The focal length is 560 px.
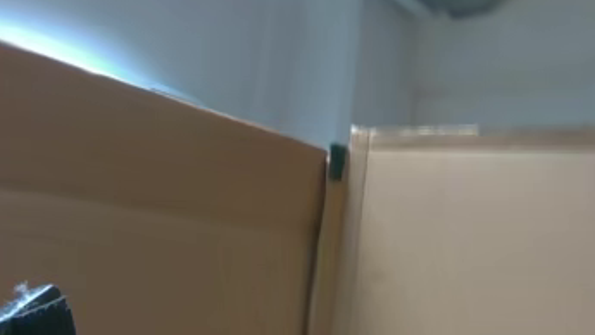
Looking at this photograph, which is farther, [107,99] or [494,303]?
[494,303]

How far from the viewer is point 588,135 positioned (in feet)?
2.467

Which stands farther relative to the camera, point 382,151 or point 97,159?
point 382,151

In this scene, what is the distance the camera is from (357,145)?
0.998 metres

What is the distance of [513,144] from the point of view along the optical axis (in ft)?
2.695

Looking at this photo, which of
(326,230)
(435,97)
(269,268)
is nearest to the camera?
(269,268)

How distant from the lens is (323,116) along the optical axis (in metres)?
2.826

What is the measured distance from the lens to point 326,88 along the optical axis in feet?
9.330

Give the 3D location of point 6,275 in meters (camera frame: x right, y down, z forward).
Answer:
(-0.287, 0.105, 0.604)

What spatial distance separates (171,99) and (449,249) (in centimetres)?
46.4

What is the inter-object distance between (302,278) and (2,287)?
1.399 feet

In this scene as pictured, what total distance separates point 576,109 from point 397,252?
2.364 meters

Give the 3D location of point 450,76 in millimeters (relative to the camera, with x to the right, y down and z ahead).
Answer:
(933, -549, 3297)

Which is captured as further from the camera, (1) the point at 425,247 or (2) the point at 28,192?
(1) the point at 425,247

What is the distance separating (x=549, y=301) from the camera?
74.9cm

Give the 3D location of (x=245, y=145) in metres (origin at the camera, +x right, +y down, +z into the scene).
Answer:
(-0.073, -0.033, 0.828)

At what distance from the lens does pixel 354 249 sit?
3.162 feet

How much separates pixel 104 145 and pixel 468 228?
52.3cm

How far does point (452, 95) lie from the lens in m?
3.269

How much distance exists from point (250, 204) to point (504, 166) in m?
0.382

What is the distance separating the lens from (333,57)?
2858 mm

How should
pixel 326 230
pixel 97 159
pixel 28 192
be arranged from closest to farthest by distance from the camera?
pixel 28 192
pixel 97 159
pixel 326 230

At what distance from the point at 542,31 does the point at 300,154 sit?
8.556 feet
